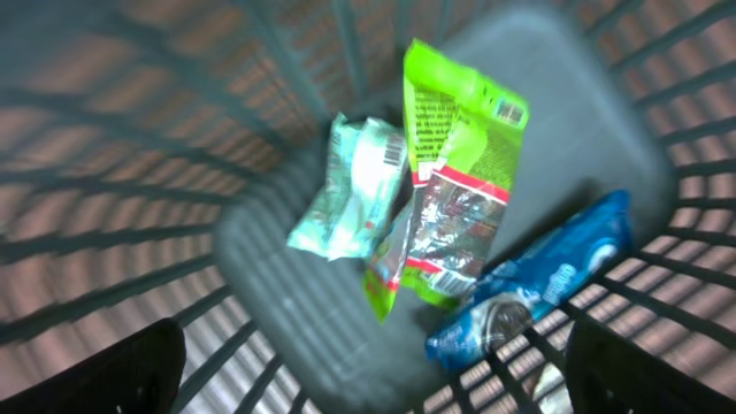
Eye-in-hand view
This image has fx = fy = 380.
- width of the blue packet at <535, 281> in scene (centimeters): 4.6
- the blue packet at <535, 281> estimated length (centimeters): 18.4
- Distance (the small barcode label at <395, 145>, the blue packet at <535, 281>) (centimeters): 14.8
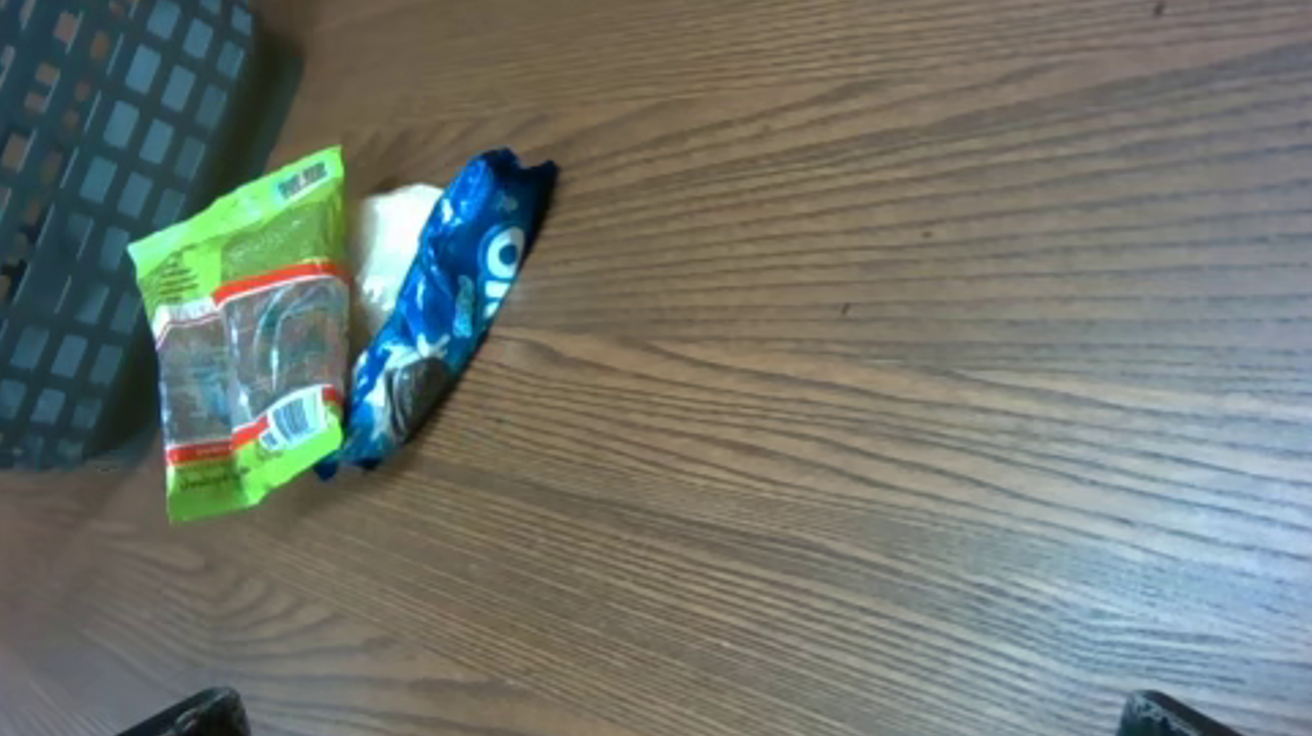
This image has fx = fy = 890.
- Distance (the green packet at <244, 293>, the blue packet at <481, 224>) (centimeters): 13.8
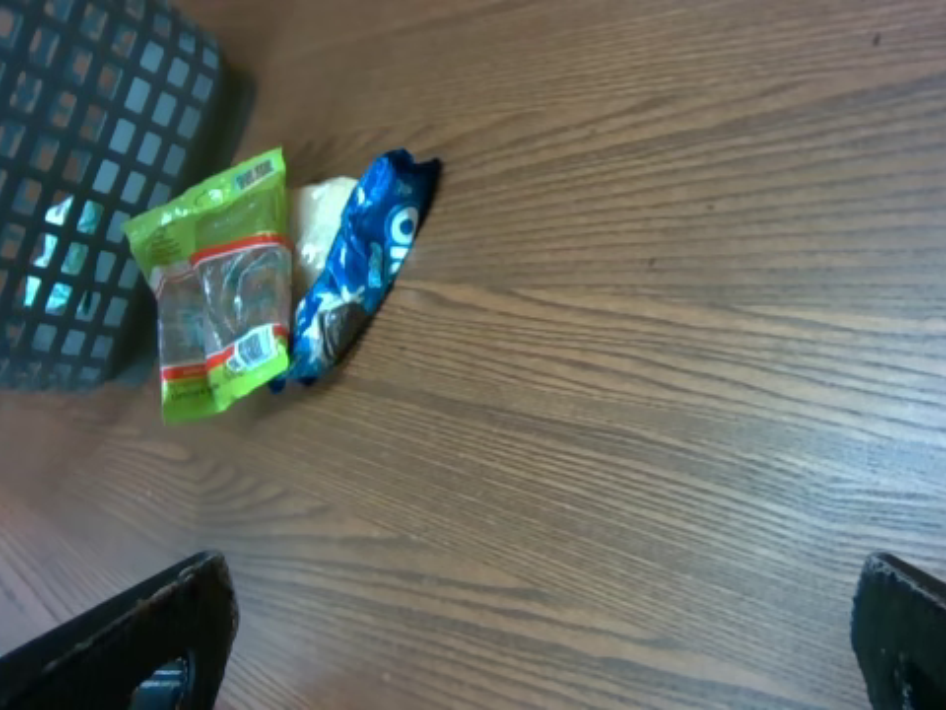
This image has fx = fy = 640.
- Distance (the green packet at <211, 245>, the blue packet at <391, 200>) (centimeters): 14.6
